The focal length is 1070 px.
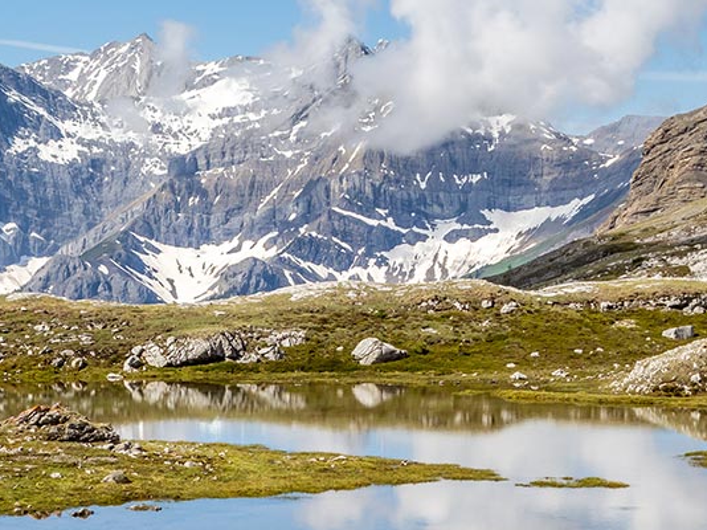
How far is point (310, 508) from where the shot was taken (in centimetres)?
6735

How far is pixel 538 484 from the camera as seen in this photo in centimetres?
7458

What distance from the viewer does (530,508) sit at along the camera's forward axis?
66.2m

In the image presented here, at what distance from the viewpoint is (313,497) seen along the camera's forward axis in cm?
7142

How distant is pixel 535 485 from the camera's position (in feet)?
244
